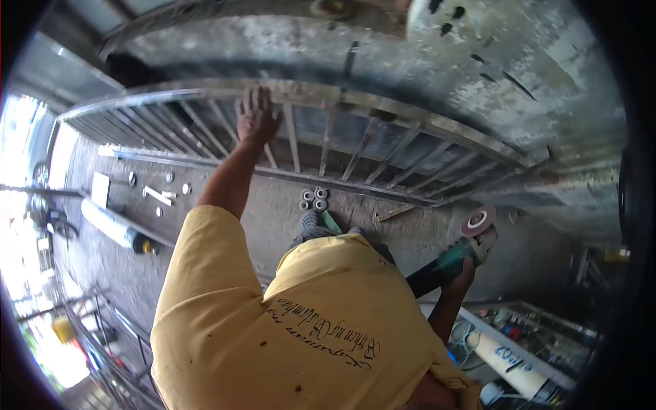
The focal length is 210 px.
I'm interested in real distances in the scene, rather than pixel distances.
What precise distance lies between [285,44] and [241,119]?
0.748 feet

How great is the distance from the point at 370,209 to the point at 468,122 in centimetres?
84.0

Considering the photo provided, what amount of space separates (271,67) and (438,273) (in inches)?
28.15

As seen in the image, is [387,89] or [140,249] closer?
[387,89]

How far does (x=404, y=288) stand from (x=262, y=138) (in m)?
0.43

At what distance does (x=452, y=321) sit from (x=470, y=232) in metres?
0.20

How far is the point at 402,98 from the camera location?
1.785 feet

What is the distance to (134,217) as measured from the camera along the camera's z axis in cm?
112.0

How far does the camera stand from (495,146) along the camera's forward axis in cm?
54.1

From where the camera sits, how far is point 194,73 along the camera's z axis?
59.2cm

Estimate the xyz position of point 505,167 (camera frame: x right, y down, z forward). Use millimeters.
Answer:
(846, -130, 648)

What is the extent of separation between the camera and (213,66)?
0.56 m

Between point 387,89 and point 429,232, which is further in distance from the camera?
point 429,232

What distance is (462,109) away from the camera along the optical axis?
0.48 metres

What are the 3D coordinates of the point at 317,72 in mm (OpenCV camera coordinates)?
(6, -361, 535)

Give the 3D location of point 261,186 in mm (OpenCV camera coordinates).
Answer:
(-328, -61, 1244)

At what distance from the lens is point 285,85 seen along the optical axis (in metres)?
0.59

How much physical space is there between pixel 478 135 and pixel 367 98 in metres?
0.42

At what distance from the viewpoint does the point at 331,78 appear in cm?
54.7

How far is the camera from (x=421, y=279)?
0.41 metres
